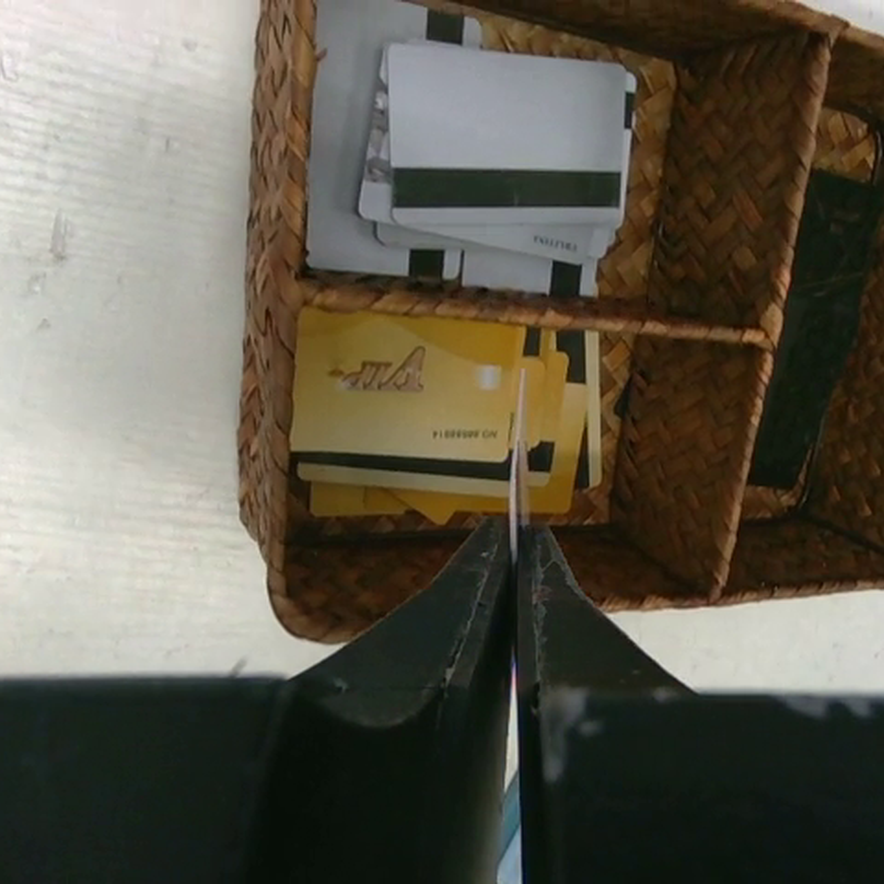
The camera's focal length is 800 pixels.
Question: For a 4cm opening, is the white card at (507,148) narrow enough? Return a boolean.
Answer: false

Question: the depth at the white card at (507,148)? [centimetres] Just the number.
Answer: 26.7

